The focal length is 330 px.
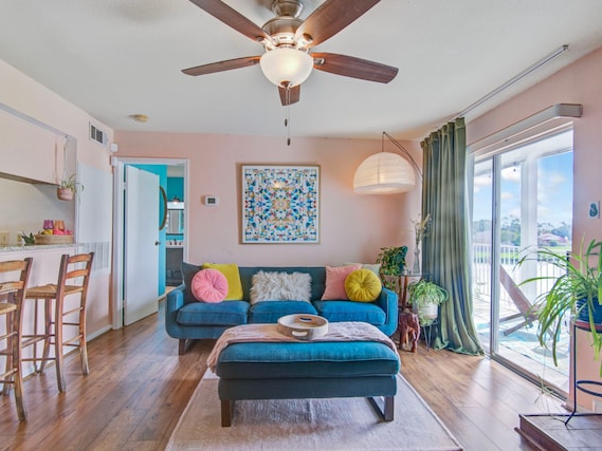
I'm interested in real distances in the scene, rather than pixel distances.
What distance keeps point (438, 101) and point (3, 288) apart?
3568 millimetres

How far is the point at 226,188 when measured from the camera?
4.15 meters

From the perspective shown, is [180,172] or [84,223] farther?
[180,172]

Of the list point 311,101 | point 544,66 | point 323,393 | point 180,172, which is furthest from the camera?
point 180,172

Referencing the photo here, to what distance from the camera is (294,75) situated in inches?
66.4

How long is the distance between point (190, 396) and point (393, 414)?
1395 mm

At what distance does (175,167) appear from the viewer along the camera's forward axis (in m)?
6.69

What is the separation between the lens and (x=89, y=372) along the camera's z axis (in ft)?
8.97

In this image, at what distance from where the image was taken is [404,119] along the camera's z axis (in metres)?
3.60

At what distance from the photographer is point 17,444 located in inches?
71.4

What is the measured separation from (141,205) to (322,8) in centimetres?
372

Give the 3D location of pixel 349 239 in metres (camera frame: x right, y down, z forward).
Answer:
(0.63, 0.18, 4.29)

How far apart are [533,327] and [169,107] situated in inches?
159

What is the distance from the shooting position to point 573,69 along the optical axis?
233cm

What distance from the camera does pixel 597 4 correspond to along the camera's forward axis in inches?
69.0

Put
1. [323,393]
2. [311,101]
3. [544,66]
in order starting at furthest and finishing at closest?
1. [311,101]
2. [544,66]
3. [323,393]

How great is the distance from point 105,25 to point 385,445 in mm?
2888

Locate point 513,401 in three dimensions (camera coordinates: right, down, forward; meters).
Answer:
(1.50, 1.24, 2.35)

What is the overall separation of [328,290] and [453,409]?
164 centimetres

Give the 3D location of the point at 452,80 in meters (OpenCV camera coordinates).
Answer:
(1.20, -1.15, 2.65)

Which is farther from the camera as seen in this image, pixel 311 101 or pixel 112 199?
pixel 112 199

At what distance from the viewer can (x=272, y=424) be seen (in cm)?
202
